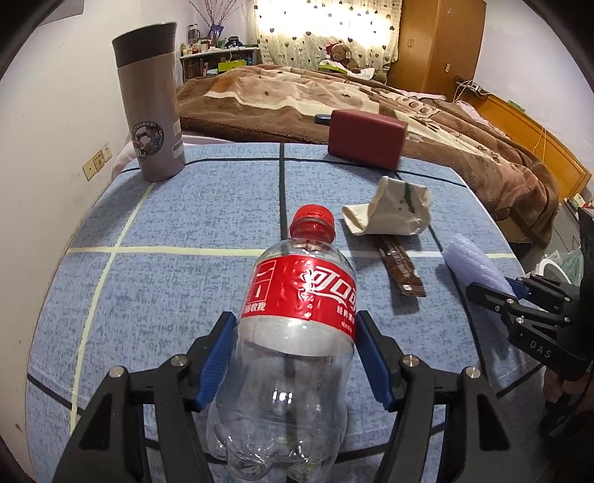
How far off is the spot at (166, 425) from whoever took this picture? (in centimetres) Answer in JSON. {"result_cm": 4.3}
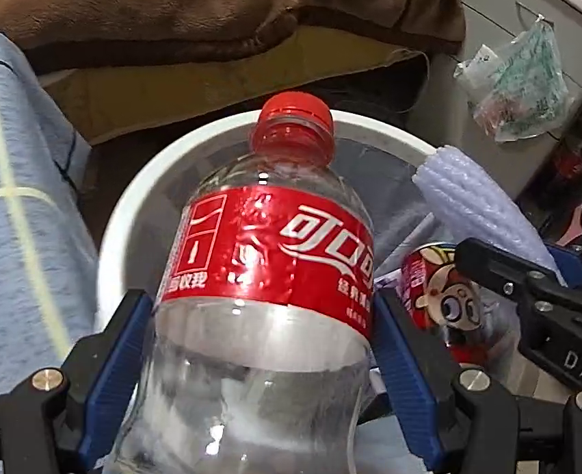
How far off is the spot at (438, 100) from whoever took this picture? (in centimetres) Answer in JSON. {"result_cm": 98.2}
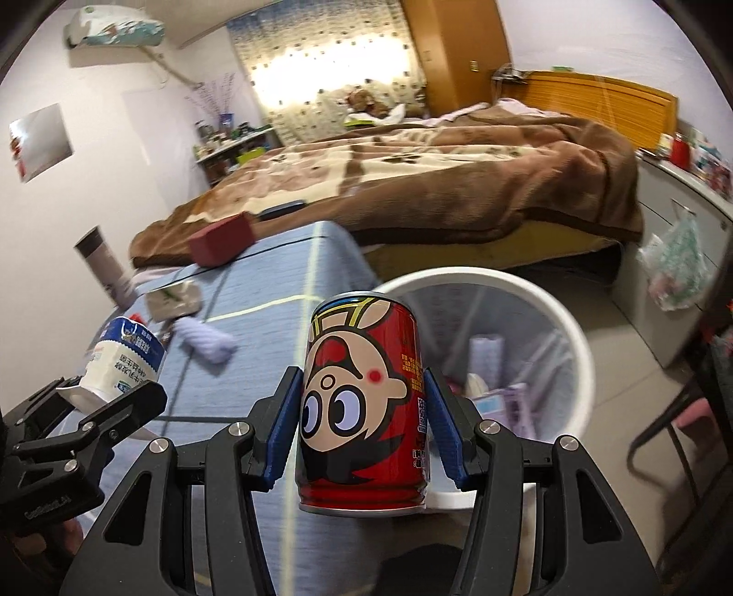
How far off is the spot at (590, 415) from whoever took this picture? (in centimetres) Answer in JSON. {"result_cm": 14.1}
